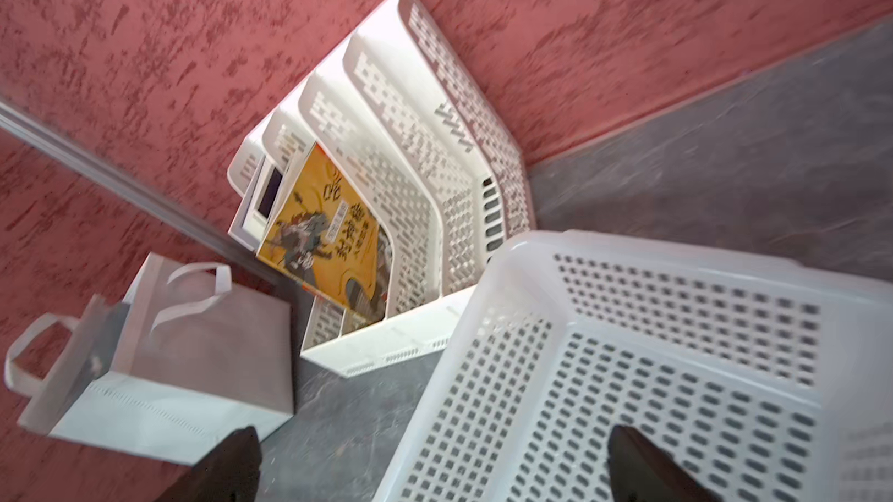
**Is the white perforated basket seen at column 788, row 374 on the left or right of the gripper as seen in the photo?
Options: left | right**
right

**How far ahead of the fingertips, in the direction they point, is the white perforated basket seen at column 788, row 374?
Options: 12.6 centimetres | 7.5 centimetres | 4.4 centimetres**
12.6 centimetres

